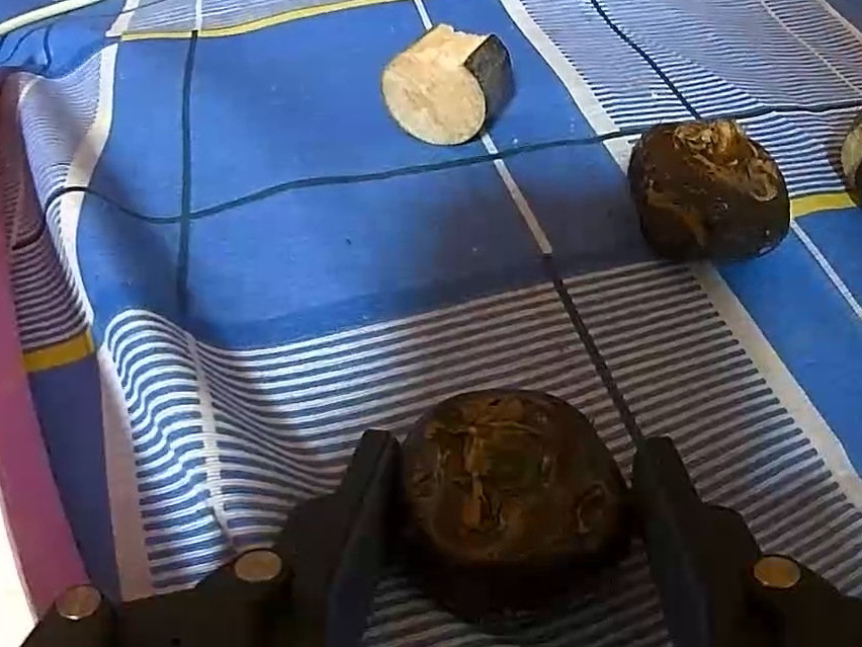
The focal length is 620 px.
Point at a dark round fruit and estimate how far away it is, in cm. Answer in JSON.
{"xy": [511, 502], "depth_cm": 9.8}
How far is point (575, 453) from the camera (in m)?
0.106
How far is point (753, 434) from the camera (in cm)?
13.2
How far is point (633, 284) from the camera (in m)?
0.159
